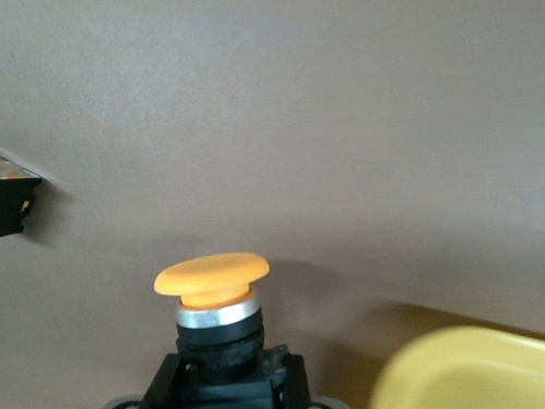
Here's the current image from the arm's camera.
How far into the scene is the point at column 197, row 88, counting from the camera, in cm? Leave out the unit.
18.7
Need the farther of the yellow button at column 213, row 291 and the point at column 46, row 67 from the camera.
point at column 46, row 67
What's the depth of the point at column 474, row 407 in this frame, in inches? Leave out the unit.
7.3
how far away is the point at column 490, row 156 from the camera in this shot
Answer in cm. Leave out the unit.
18.0
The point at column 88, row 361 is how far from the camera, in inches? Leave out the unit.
7.8
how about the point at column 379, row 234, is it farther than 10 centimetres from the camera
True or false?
True
